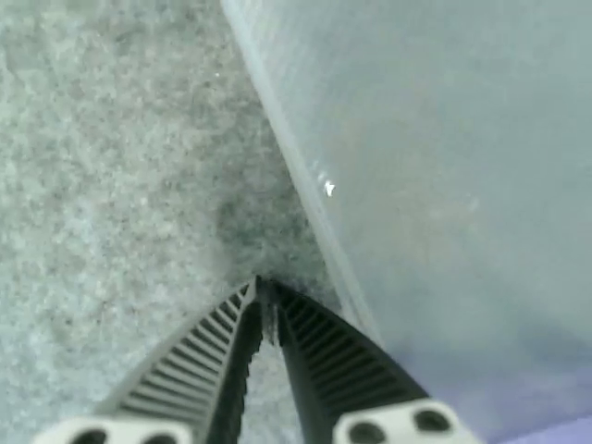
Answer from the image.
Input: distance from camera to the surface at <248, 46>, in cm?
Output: 10.7 centimeters.
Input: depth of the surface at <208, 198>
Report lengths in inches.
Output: Roughly 4.6 inches.
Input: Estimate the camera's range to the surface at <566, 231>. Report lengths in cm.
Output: Around 11.0 centimeters.
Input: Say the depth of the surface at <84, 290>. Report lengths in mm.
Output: 129 millimeters, roughly.
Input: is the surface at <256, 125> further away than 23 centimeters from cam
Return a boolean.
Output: False
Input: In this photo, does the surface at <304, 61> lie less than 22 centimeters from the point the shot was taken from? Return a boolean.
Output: True
